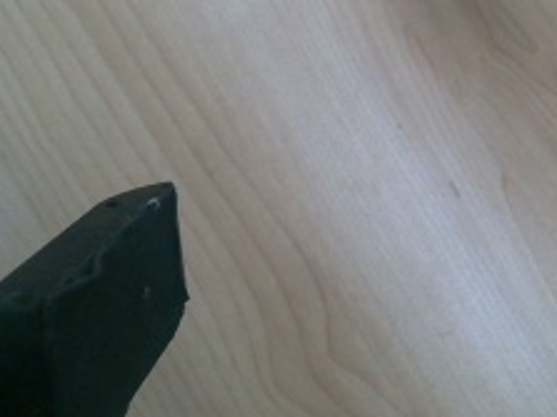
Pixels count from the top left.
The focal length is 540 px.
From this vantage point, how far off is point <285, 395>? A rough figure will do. approximately 23 cm
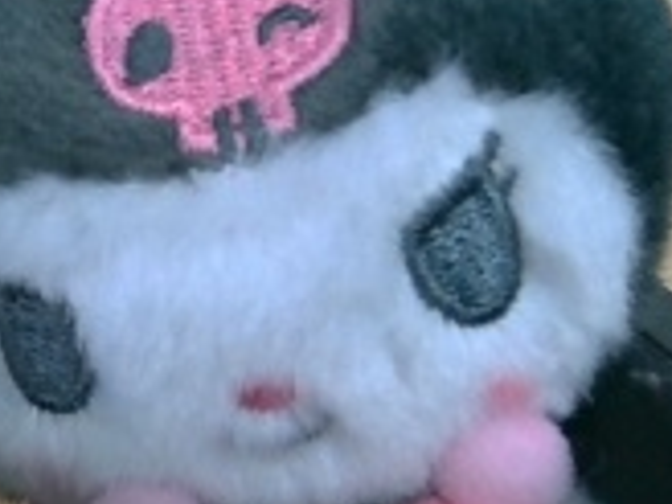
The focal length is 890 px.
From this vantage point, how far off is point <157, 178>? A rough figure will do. approximately 6 cm
